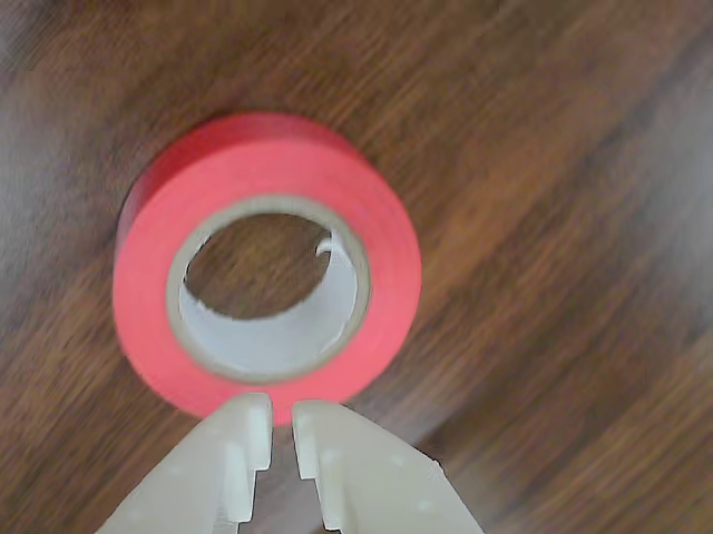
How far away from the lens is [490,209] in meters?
0.19

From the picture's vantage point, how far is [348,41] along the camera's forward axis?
0.15 meters

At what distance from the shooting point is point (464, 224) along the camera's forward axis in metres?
0.19

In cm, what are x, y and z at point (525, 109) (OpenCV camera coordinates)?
(11.6, -10.3, 17.9)

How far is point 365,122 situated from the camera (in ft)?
0.54

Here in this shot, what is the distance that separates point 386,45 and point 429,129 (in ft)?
0.17

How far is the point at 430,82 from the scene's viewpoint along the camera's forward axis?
166 millimetres

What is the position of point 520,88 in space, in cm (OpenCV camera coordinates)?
(11.1, -11.5, 17.5)

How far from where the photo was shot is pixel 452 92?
0.555 feet

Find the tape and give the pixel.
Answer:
(269, 268)

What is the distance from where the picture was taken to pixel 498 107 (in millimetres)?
176

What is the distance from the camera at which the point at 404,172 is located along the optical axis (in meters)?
0.17

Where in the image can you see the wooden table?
(579, 167)
